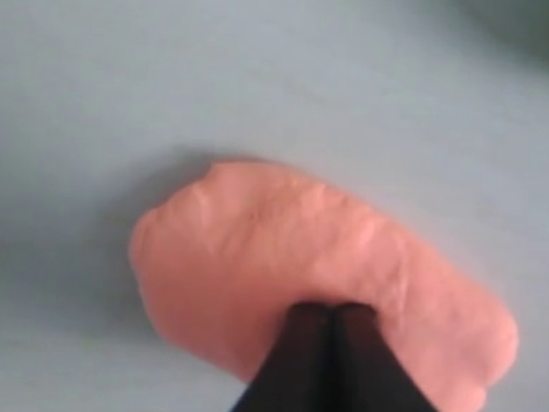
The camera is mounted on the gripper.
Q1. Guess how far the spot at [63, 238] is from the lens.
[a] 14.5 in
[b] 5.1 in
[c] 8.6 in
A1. [b] 5.1 in

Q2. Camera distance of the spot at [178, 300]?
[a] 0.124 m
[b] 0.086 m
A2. [a] 0.124 m

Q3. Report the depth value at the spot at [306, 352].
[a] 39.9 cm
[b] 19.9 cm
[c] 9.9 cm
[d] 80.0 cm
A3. [c] 9.9 cm

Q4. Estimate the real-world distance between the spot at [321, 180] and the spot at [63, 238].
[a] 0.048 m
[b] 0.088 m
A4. [a] 0.048 m

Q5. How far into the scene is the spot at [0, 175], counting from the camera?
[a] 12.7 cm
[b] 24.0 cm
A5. [a] 12.7 cm

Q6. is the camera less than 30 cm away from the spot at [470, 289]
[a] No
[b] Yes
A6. [b] Yes

